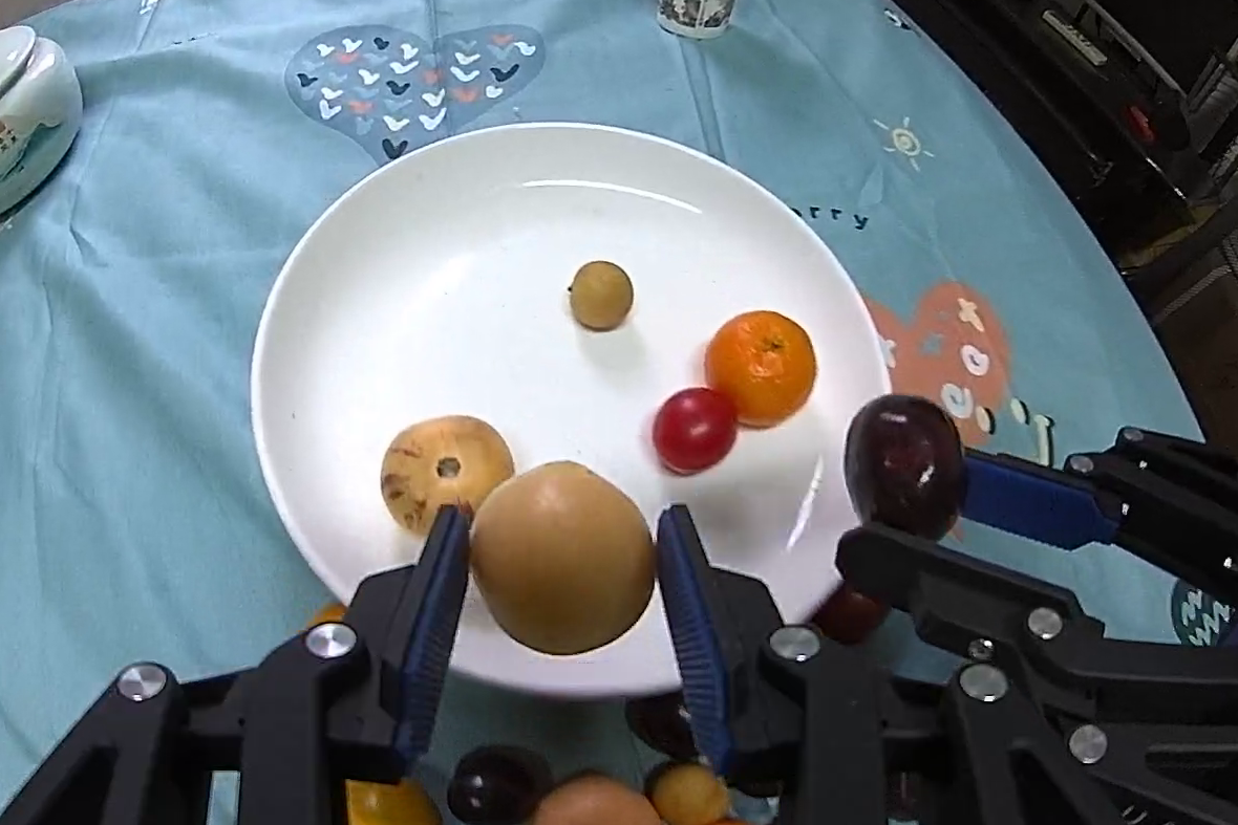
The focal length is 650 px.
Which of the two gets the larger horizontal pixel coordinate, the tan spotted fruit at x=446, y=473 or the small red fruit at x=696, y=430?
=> The small red fruit.
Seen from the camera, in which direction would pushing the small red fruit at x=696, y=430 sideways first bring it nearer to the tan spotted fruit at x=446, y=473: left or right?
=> Left.
